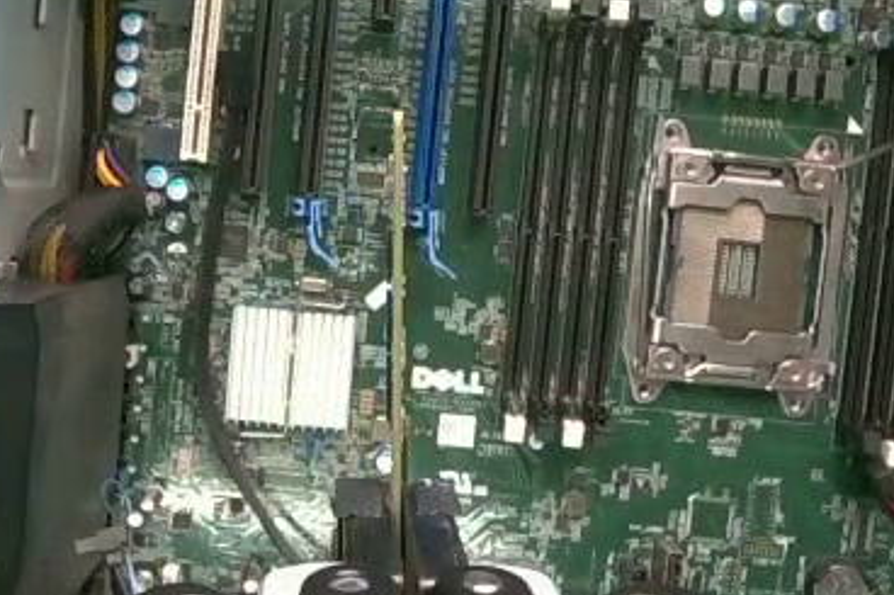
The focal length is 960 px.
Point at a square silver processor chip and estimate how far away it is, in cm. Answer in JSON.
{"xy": [737, 231], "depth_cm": 34.7}
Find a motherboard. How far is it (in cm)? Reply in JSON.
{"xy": [635, 61], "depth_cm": 34.3}
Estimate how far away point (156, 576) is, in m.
0.352
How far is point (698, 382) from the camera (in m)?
0.347
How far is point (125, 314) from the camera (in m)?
0.321
